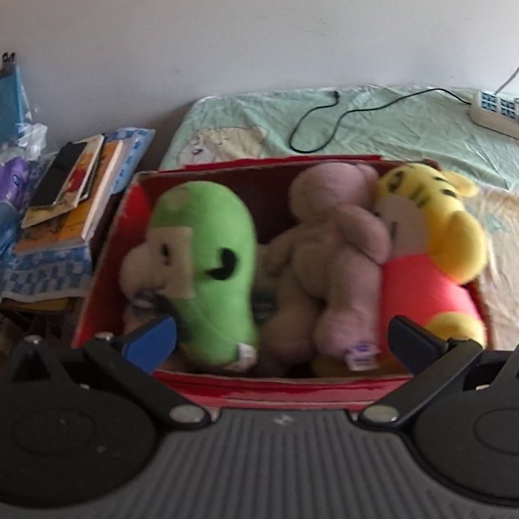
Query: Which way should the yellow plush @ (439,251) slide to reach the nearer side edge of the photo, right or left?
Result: right
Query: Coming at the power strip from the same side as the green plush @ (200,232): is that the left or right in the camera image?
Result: left
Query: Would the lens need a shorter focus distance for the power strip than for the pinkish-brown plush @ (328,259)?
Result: no
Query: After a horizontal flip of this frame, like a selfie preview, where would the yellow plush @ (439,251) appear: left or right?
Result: left
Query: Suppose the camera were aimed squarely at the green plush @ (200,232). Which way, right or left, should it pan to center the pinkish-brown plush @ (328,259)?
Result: right
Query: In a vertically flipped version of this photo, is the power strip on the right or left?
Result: right
